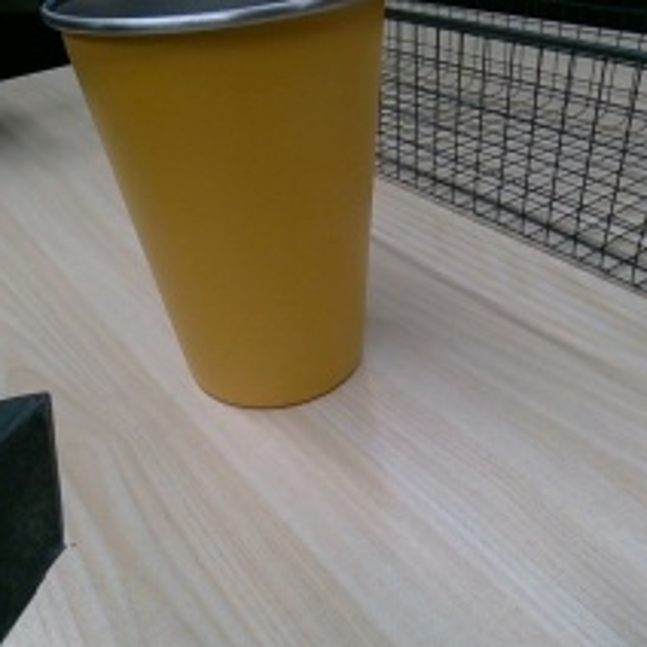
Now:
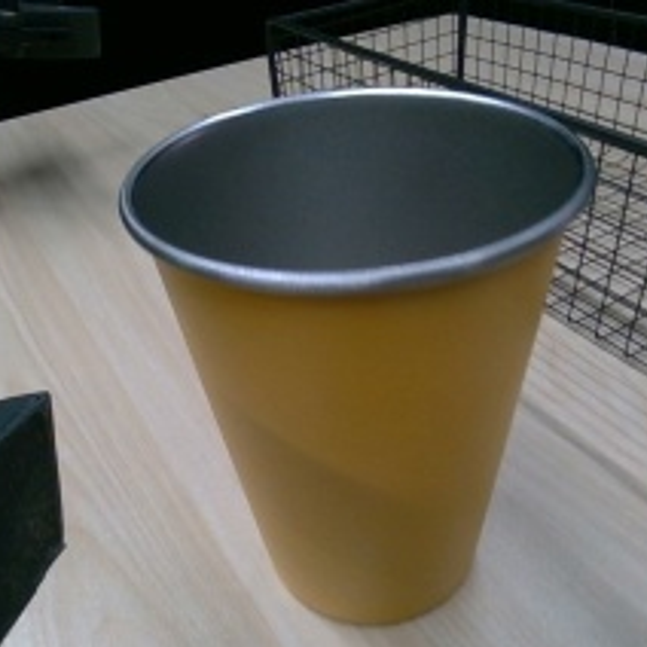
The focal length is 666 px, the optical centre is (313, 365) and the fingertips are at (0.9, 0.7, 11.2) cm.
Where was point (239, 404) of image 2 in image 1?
[143, 168]
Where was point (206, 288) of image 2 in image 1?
[104, 44]
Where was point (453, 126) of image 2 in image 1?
out of view
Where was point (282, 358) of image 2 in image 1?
[170, 106]
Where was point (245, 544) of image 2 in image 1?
[169, 367]
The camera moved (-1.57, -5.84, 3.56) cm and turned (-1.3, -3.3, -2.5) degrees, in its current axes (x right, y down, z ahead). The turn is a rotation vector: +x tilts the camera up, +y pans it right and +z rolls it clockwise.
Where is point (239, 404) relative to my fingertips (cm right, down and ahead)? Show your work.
In image 1: (143, 168)
Lens distortion: small
Without the rotation = (143, 168) rotated by (1.3, 3.3, 2.5) degrees = (191, 148)
Parallax in y = 148 − 404 = -256 px
Pixels from centre = 148 − 365 = -217 px
Depth = (focal length × move down − pixels from centre × move ahead) / parallax = (666 × (-5.84) − (-217) × 3.56) / (-256) = (-3889.44 − (-772.52)) / (-256) = -3116.92 / (-256) = 12.2 cm
Right of the camera = (x − centre x) × depth / focal length = (239 − 313) × 12.2 / 666 = -1.4 cm
Down from the camera = (y − centre y) × depth / focal length = (404 − 365) × 12.2 / 666 = 0.7 cm
Offset = (right, down, depth) − fingertips = (-1.4, 0.7, 12.2) − (0.9, 0.7, 11.2) = (-2.3, 0.0, 1.0) cm
Would the fingertips close on that exact spot? maybe
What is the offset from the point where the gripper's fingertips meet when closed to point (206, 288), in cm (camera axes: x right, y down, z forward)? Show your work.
In image 1: (104, 44)
Lens distortion: small
Without the rotation = (104, 44) rotated by (1.3, 3.3, 2.5) degrees = (158, 22)
Parallax in y = 22 − 288 = -266 px
Pixels from centre = 22 − 365 = -343 px
Depth = (focal length × move down − pixels from centre × move ahead) / parallax = (666 × (-5.84) − (-343) × 3.56) / (-266) = (-3889.44 − (-1221.08)) / (-266) = -2668.36 / (-266) = 10.0 cm
Right of the camera = (x − centre x) × depth / focal length = (206 − 313) × 10.0 / 666 = -1.6 cm
Down from the camera = (y − centre y) × depth / focal length = (288 − 365) × 10.0 / 666 = -1.2 cm
Offset = (right, down, depth) − fingertips = (-1.6, -1.2, 10.0) − (0.9, 0.7, 11.2) = (-2.5, -1.9, -1.2) cm
Would the fingertips close on that exact spot? no
